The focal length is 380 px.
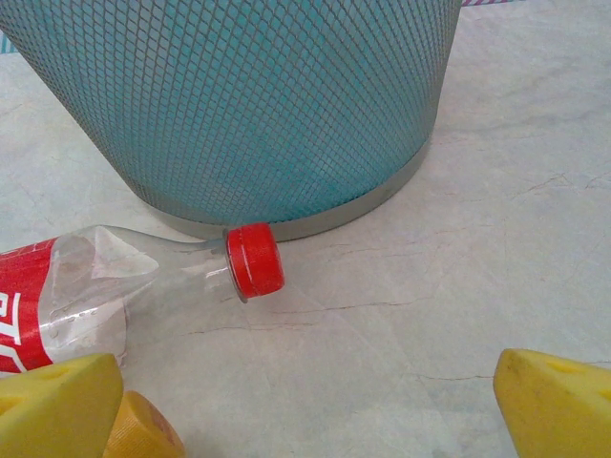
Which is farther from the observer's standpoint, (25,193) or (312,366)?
(25,193)

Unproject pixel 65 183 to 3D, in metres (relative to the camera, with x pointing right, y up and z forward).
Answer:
(-0.169, 0.033, 0.266)

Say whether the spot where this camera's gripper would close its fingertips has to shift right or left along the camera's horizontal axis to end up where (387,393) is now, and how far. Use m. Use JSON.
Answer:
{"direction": "right", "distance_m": 0.033}

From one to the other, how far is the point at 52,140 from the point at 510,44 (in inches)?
15.04

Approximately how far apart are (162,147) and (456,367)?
5.88 inches

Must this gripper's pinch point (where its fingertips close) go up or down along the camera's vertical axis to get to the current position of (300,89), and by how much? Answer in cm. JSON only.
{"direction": "up", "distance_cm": 8.5}

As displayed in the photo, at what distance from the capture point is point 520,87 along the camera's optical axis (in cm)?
26.4

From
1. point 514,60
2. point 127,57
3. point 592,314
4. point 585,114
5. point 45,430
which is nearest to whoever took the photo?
point 45,430

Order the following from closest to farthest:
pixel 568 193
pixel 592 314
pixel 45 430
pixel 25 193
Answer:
1. pixel 45 430
2. pixel 592 314
3. pixel 568 193
4. pixel 25 193

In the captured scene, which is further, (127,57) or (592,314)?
(592,314)

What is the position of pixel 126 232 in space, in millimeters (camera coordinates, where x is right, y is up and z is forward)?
(-75, -1, 160)

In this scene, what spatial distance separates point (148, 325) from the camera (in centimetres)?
14.5

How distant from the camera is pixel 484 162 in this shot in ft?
0.73

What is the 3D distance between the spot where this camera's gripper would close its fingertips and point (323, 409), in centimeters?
6.7

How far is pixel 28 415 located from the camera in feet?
0.21

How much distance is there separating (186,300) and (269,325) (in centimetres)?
4.3

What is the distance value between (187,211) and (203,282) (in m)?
0.05

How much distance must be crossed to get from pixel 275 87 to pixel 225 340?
112 millimetres

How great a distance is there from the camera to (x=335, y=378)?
155mm

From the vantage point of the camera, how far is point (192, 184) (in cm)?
16.9

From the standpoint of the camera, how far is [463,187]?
8.33 inches

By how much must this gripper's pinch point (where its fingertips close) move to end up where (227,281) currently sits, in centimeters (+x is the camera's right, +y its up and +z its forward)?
(-3.2, 1.4, 6.1)

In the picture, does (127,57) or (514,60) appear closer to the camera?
(127,57)

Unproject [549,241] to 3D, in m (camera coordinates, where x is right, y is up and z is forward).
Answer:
(0.122, -0.006, 0.182)

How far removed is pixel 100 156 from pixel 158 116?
0.17m

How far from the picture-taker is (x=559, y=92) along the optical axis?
0.26m

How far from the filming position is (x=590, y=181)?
0.20 meters
